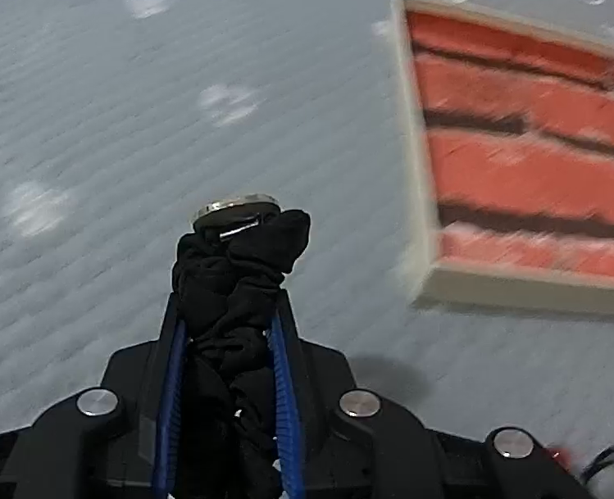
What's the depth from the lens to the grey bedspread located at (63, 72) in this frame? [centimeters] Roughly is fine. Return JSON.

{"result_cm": 29}

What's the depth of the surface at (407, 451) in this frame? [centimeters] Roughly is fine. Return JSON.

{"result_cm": 7}

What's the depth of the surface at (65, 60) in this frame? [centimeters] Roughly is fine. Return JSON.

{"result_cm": 30}

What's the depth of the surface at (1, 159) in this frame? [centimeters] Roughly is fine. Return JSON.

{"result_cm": 24}

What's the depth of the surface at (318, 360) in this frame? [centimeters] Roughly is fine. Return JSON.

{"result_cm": 9}

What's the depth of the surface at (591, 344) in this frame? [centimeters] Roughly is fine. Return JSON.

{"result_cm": 23}

